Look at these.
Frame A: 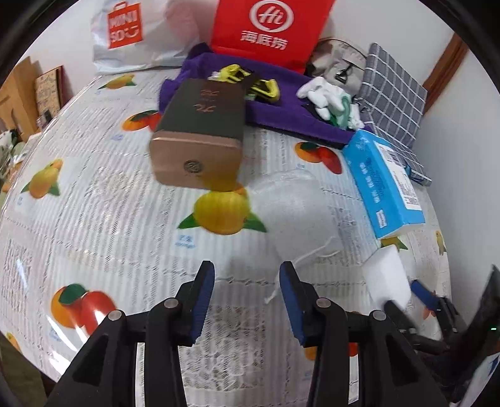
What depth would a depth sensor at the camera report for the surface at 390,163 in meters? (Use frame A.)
0.223 metres
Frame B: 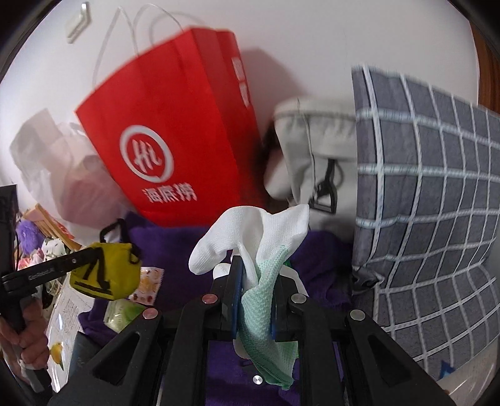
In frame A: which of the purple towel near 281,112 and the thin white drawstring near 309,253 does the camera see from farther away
The purple towel
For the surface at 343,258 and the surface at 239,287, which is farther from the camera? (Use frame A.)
The surface at 343,258
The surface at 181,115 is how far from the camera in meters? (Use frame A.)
0.150 metres
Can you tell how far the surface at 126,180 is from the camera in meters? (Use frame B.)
0.250 metres
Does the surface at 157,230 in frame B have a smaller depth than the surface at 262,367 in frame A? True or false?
False
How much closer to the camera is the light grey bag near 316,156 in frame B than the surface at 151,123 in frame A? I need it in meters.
0.030 metres
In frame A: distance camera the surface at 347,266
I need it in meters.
0.187 metres
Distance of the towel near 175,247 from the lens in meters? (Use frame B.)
0.273 metres
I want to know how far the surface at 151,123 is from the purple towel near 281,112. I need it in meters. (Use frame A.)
0.176 metres
